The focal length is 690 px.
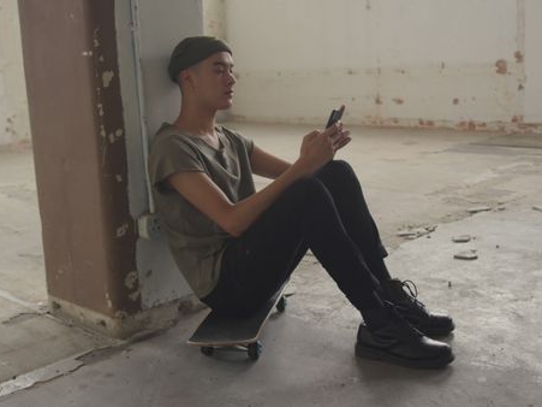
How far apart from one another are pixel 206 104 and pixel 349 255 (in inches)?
26.2

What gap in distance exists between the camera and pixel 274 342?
7.14 ft

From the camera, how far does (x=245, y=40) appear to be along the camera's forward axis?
1014cm

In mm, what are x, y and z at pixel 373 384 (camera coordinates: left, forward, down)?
(-276, 1864, 489)

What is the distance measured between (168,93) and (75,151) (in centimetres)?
36

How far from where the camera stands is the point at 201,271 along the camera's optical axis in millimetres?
2056

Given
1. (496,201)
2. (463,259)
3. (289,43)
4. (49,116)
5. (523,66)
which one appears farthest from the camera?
(289,43)

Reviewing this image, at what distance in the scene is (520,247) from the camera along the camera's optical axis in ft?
10.3

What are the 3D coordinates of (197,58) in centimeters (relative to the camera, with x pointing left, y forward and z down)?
(23, 210, -44)

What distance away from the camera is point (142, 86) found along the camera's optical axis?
7.17 feet

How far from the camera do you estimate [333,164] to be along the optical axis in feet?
6.88

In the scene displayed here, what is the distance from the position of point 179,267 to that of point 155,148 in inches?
15.1

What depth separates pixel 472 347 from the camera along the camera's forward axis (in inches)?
81.6

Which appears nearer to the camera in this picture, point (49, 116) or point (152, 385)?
point (152, 385)

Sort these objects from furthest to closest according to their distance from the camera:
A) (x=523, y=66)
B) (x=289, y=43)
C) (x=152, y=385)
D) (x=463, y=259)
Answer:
(x=289, y=43), (x=523, y=66), (x=463, y=259), (x=152, y=385)

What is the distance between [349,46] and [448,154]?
321 cm

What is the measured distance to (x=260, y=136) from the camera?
8.32 metres

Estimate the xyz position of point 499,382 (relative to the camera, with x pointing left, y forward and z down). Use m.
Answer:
(-0.61, 1.84, 0.47)

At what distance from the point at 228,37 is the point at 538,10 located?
4870 mm

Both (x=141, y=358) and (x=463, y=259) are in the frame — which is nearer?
(x=141, y=358)

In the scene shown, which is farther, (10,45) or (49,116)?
(10,45)

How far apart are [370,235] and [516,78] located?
579cm

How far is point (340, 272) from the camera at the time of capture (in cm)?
190
